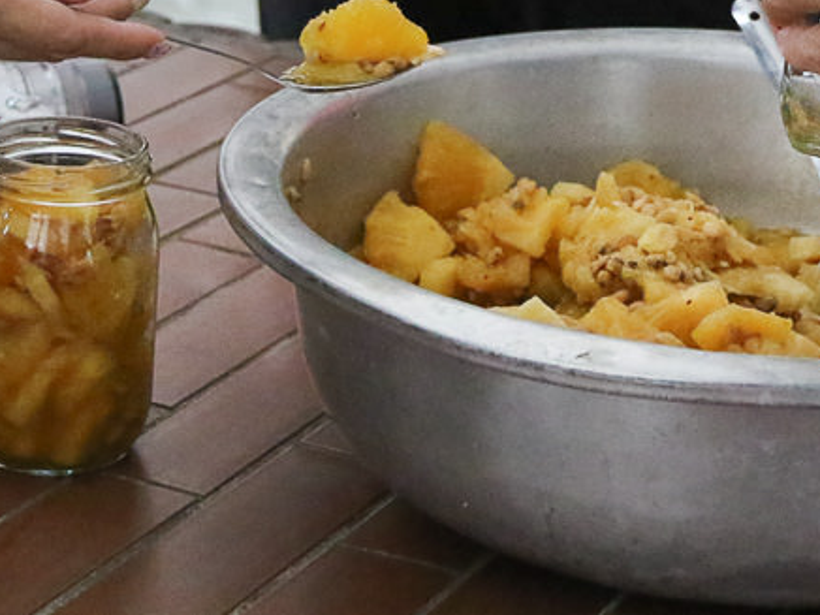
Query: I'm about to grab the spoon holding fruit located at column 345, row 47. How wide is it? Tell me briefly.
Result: Best guess: 3.4cm.
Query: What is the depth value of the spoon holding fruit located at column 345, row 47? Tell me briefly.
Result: Close to 111.1cm.
